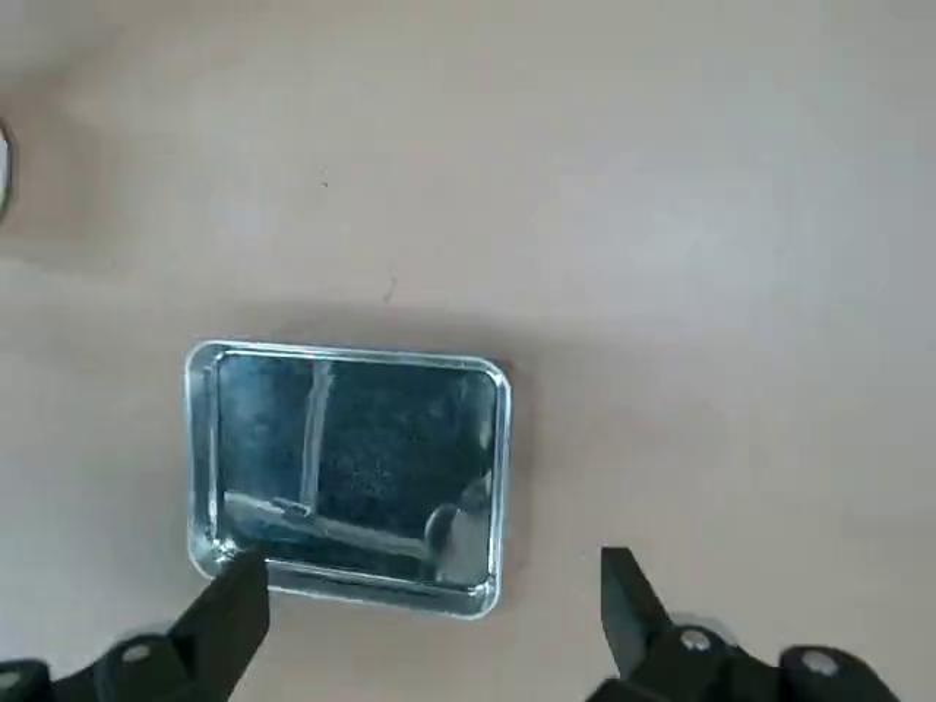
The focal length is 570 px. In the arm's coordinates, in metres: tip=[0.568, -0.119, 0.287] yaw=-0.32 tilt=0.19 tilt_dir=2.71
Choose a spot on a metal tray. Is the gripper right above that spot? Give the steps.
Metal tray: at (353, 464)
Going straight down, the gripper lands at: (528, 389)
Offset right in the image ≈ -0.142 m
Offset up in the image ≈ -0.063 m
Image right, in the arm's axes = (cos(yaw), sin(yaw)) = (cos(-0.32), sin(-0.32)) = (0.949, -0.315)
Image up, in the arm's axes = (-sin(yaw), cos(yaw)) = (0.315, 0.949)
Move = offset right × image right + offset up × image up = -0.142 × (0.949, -0.315) + (-0.063) × (0.315, 0.949) = (-0.155, -0.015) m
Target = tip + move = (0.568, -0.119) + (-0.155, -0.015) = (0.413, -0.134) m
Length of the move = √((-0.155)² + (-0.015)²) = 0.156 m
Lined up (within 0.02 m)? 0.156 ≥ 0.02, so no
